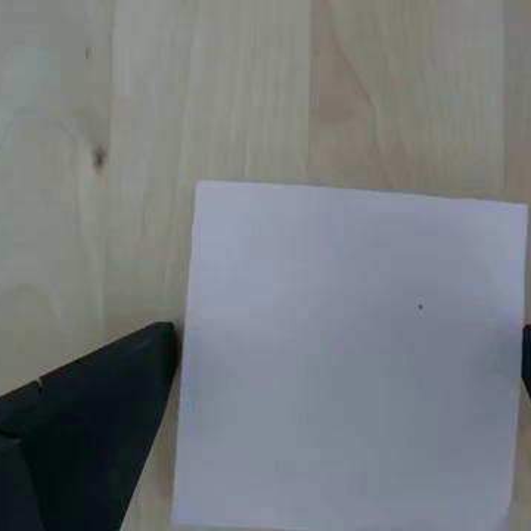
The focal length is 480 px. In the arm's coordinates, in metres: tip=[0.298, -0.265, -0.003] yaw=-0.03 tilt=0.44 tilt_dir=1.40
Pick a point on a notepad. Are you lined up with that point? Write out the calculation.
Notepad: pixel (353, 347)
Spot straight below the gripper: (344, 353)
Error right in the picture: about 0.000 m
Error up in the picture: about 0.003 m
Picture right, in the arm's axes = (cos(yaw), sin(yaw)) = (cos(-0.03), sin(-0.03)) = (1.000, -0.030)
Picture up, in the arm's axes = (-sin(yaw), cos(yaw)) = (0.030, 1.000)
Move = error right * picture right + error up * picture up = 0.000 * (1.000, -0.030) + 0.003 * (0.030, 1.000) = (0.000, 0.003) m
Target = tip + move = (0.298, -0.265) + (0.000, 0.003) = (0.298, -0.262) m
Length of the move = sqrt(0.000^2 + 0.003^2) = 0.003 m
Lined up (within 0.02 m)? 0.003 < 0.02, so yes
